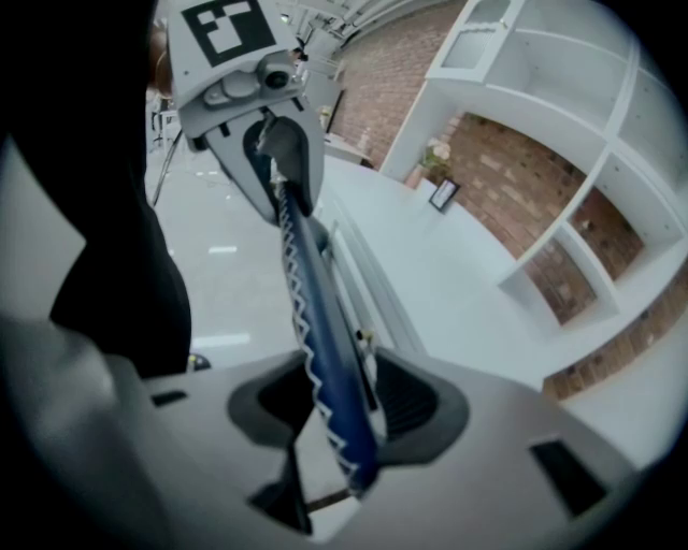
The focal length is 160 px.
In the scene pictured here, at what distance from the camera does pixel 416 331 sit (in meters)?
0.183

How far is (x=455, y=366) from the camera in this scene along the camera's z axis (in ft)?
0.209

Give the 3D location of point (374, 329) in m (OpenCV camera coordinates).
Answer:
(0.041, 0.096, 0.253)

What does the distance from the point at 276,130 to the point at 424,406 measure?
0.744ft

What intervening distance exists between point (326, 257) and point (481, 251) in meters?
0.600

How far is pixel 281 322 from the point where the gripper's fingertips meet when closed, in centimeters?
85.0

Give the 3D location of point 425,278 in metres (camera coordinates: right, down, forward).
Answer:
(0.130, 0.014, 0.263)

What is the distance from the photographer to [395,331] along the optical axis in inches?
8.54

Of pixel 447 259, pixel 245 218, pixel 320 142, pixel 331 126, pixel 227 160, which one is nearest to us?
pixel 227 160

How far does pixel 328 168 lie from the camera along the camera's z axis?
1.689ft

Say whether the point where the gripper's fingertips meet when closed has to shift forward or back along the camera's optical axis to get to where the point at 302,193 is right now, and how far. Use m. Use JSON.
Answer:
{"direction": "forward", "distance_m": 0.035}

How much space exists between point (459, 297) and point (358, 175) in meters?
0.550

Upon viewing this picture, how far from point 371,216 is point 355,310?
0.210 m

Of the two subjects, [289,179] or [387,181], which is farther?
[387,181]

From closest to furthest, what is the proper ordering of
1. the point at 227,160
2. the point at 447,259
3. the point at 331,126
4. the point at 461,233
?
the point at 227,160
the point at 447,259
the point at 461,233
the point at 331,126

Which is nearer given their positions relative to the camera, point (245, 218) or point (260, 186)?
point (260, 186)

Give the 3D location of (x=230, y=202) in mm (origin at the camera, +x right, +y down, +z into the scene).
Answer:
(-1157, -661, 1285)

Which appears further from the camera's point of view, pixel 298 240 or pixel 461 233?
pixel 461 233

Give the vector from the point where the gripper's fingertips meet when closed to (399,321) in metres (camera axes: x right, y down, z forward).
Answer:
(0.074, 0.017, 0.102)

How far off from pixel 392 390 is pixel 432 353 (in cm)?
11.8

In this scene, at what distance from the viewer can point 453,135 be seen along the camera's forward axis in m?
0.629

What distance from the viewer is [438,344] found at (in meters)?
0.179

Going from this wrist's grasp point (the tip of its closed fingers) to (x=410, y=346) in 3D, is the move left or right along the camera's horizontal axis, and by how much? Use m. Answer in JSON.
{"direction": "right", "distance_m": 0.085}

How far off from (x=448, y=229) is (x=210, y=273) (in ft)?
4.213

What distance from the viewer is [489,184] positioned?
53.7cm

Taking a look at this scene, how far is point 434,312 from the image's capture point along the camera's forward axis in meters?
0.216

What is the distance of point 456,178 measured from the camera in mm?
674
